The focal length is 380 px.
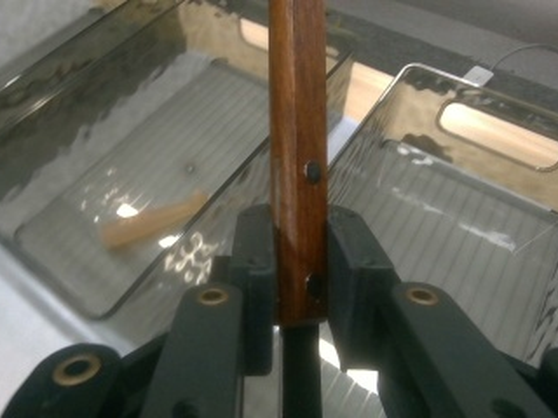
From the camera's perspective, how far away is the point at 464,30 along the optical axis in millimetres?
1471

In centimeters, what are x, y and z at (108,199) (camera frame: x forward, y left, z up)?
(29.6, 13.6, 0.8)

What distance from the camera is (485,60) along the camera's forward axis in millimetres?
1380

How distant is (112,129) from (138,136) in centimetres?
2.3

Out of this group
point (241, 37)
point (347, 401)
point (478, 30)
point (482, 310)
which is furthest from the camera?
point (478, 30)

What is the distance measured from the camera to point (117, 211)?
11.45 inches

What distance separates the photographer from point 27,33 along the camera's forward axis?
0.39 m

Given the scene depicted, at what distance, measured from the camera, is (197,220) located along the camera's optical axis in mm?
204

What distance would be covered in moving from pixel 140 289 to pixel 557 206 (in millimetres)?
293

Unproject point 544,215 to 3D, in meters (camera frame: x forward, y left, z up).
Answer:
(0.289, -0.197, -0.005)

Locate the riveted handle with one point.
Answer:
(299,131)

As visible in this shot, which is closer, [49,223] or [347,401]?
[347,401]

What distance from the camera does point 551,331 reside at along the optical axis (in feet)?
0.74

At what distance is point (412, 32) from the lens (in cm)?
145.9

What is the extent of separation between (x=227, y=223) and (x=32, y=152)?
0.501 ft

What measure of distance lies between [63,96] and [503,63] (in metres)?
1.56

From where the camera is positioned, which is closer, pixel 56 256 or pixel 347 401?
pixel 347 401

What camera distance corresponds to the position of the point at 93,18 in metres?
0.43
